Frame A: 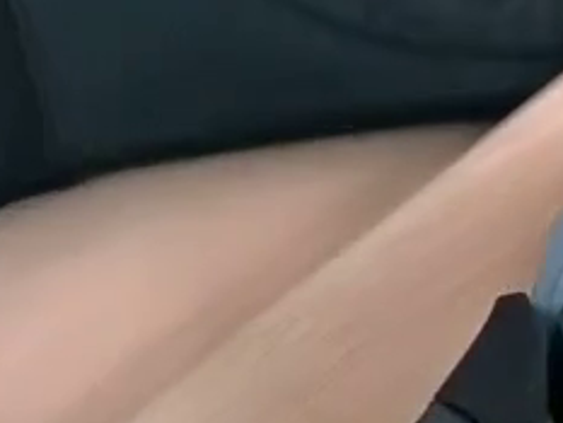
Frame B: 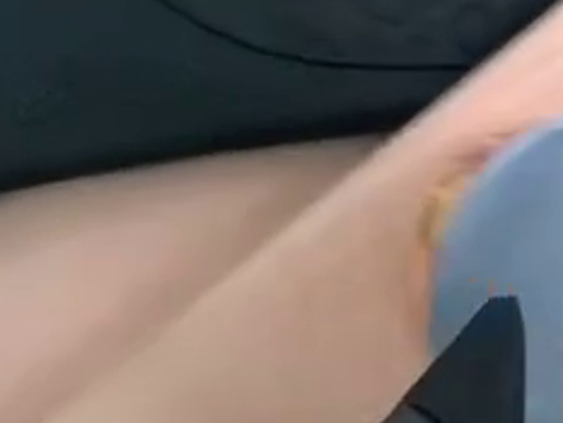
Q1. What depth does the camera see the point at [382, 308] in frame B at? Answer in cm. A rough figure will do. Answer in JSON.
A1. {"estimate_cm": 15}

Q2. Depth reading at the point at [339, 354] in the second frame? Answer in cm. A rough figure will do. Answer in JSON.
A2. {"estimate_cm": 16}

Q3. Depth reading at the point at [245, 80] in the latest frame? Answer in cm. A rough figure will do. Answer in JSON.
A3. {"estimate_cm": 19}

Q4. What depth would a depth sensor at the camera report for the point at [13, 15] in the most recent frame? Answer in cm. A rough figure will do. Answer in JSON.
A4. {"estimate_cm": 19}

